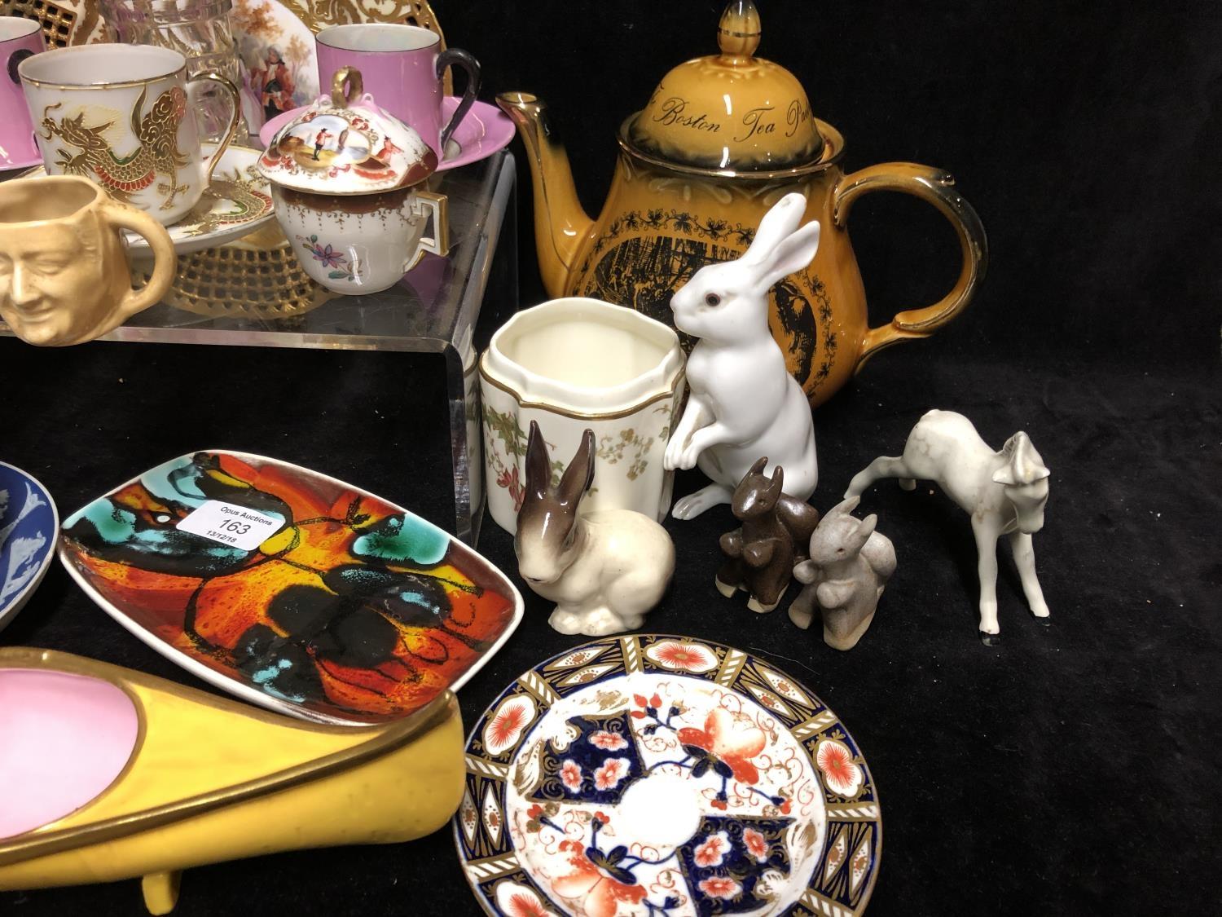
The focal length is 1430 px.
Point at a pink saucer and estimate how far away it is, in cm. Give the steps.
Position in the image: (467, 134)
Endpoints: (261, 127), (513, 132)
Span in pixels = √((513 − 261)² + (132 − 127)²) = 252 px
Physical span ≈ 11.4 cm
Distance = focal length × physical span ÷ span in pixels = 1430 × 11.4 ÷ 252 = 64.7 cm
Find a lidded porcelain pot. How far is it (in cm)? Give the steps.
Position in the image: (354, 190)
Endpoints: (320, 97), (389, 288)
Span in pixels = √((389 − 320)² + (288 − 97)²) = 203 px
Physical span ≈ 7.5 cm
Distance = focal length × physical span ÷ span in pixels = 1430 × 7.5 ÷ 203 = 52.8 cm
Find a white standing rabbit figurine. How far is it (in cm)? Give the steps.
Position in the image: (743, 369)
Endpoints: (728, 501), (784, 196)
Span in pixels = √((784 − 728)² + (501 − 196)²) = 310 px
Physical span ≈ 12.3 cm
Distance = focal length × physical span ÷ span in pixels = 1430 × 12.3 ÷ 310 = 56.7 cm
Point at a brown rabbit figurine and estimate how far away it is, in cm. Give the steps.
Position in the image: (586, 548)
Endpoints: (530, 423), (635, 626)
Span in pixels = √((635 − 530)² + (626 − 423)²) = 229 px
Physical span ≈ 8.7 cm
Distance = focal length × physical span ÷ span in pixels = 1430 × 8.7 ÷ 229 = 54.3 cm
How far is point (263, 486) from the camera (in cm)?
61.8
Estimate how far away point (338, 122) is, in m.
0.53
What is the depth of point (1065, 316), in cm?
78.6
